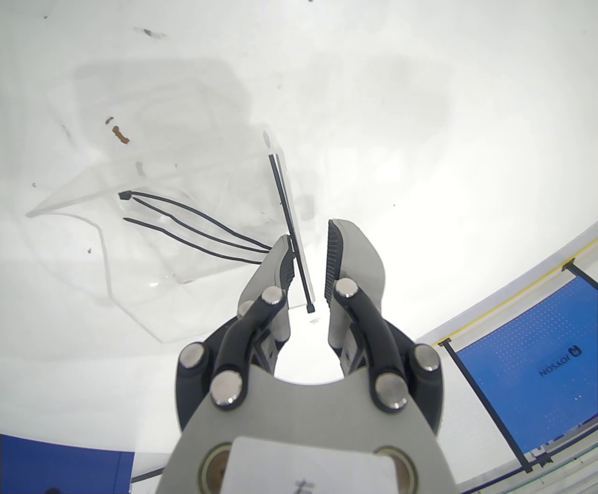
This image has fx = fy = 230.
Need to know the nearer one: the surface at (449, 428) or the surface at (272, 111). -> Looks like the surface at (272, 111).
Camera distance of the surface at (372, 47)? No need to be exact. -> Approximately 0.1 metres.
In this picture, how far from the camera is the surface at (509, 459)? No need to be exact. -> 1.6 metres from the camera.
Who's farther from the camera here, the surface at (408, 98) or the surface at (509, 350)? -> The surface at (509, 350).
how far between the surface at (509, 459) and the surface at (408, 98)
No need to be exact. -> That's roughly 3.0 metres.
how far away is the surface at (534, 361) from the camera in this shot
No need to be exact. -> 1.9 metres from the camera.
